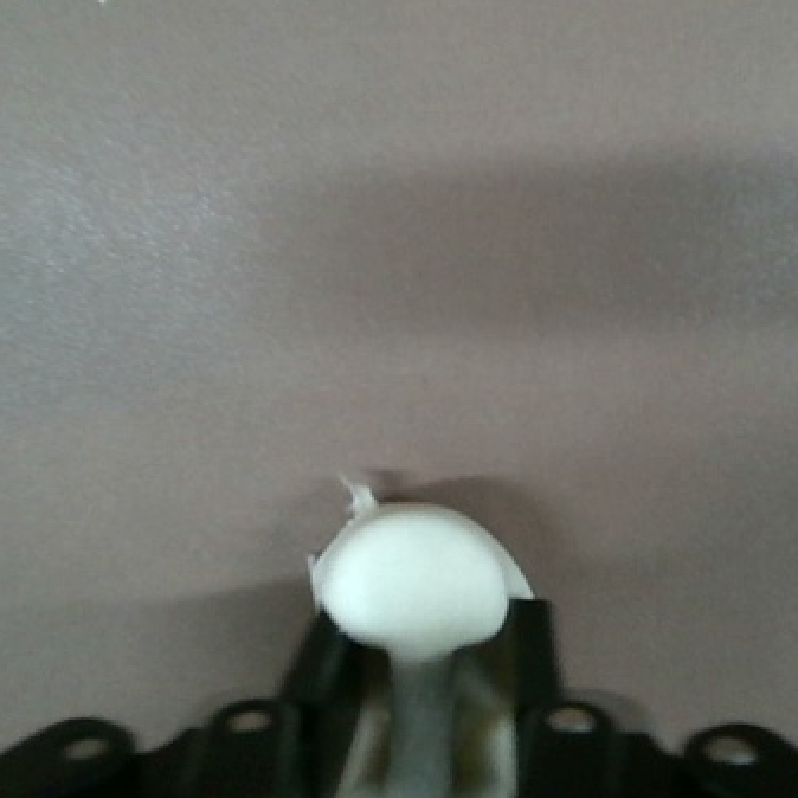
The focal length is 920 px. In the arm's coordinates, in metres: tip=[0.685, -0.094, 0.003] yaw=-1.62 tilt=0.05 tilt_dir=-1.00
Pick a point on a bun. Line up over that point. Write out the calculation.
Bun: at (410, 578)
Where the gripper would land: (430, 686)
Error right in the image: about -0.002 m
Error up in the image: about 0.025 m
Image right, in the arm's axes = (cos(yaw), sin(yaw)) = (cos(-1.62), sin(-1.62)) = (-0.049, -0.999)
Image up, in the arm's axes = (-sin(yaw), cos(yaw)) = (0.999, -0.049)
Move = error right * image right + error up * image up = -0.002 * (-0.049, -0.999) + 0.025 * (0.999, -0.049) = (0.025, 0.001) m
Goal = tip + move = (0.685, -0.094) + (0.025, 0.001) = (0.710, -0.093) m
Distance to move = sqrt(0.025^2 + 0.001^2) = 0.025 m
Lined up to begin with (within 0.02 m)? 0.025 >= 0.02, so no
